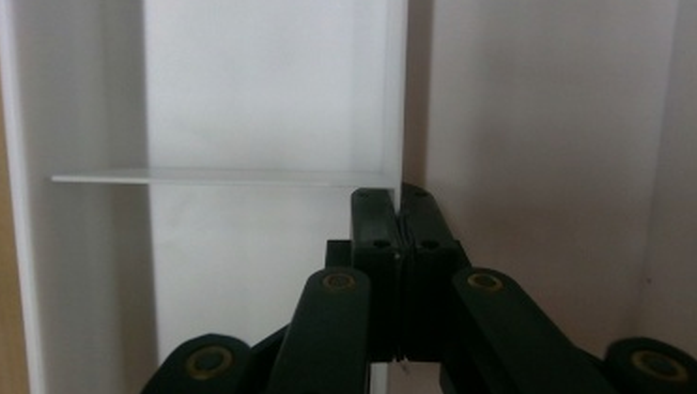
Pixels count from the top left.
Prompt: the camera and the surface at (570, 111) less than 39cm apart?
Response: yes

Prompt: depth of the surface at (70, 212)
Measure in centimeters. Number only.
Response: 16.4

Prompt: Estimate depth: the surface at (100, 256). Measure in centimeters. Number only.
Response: 17.7

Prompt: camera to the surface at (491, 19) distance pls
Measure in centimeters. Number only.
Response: 17.0

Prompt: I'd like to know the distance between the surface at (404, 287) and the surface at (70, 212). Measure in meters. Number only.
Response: 0.147

